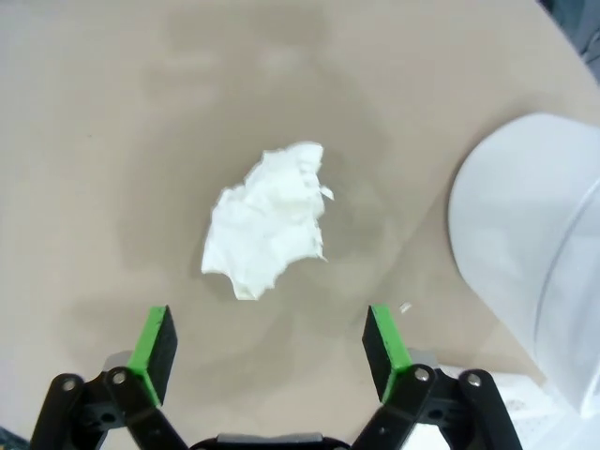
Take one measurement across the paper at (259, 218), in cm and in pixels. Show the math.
Real size ~ 5.3 cm
Edges: (213, 211), (319, 227)
Size in pixels = sqrt((319 - 213)**2 + (227 - 211)**2) = 107 px
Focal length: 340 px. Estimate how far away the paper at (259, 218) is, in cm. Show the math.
Depth = focal length * real size / size in pixels = 340 * 5.3 / 107 = 16.8 cm
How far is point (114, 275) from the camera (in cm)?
18.7
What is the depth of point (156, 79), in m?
0.146
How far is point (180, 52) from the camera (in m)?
0.142
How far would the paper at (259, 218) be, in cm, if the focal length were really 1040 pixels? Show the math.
Depth = focal length * real size / size in pixels = 1040 * 5.3 / 107 = 51.5 cm
